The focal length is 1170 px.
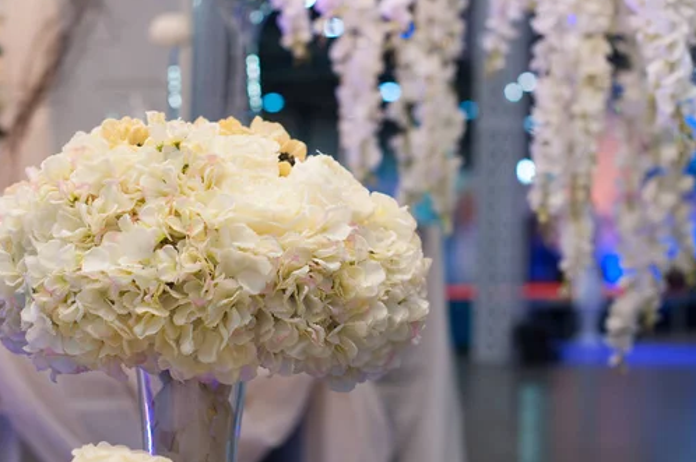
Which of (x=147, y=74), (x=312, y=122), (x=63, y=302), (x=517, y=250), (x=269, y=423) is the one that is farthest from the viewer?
(x=312, y=122)

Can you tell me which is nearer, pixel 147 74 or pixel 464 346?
pixel 147 74

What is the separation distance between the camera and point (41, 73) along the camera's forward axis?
170 inches

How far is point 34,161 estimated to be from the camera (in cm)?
423

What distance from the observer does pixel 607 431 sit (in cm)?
533

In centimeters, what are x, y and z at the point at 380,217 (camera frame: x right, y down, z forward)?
(3, -1, 121)

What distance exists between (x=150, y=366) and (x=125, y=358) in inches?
1.2

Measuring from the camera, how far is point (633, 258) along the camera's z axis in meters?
2.63

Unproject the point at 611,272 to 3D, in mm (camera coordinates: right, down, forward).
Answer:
(2495, 397, 11049)

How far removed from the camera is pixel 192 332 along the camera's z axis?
3.60 feet

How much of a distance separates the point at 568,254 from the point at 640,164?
26cm

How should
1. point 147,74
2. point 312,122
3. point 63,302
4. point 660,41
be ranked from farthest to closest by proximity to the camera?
point 312,122 → point 147,74 → point 660,41 → point 63,302

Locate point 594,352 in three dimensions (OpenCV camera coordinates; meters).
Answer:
(2.02, 1.00, 9.56)

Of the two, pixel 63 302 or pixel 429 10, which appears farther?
pixel 429 10

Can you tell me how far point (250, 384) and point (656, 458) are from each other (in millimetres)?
2416

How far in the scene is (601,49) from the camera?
2437 millimetres

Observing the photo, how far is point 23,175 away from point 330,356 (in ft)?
10.4

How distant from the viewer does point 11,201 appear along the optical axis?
118 cm

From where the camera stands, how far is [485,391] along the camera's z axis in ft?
22.6

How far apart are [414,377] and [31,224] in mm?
2022

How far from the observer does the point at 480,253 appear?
8.79m

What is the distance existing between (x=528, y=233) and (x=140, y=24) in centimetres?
659

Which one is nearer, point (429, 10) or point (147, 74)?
point (429, 10)
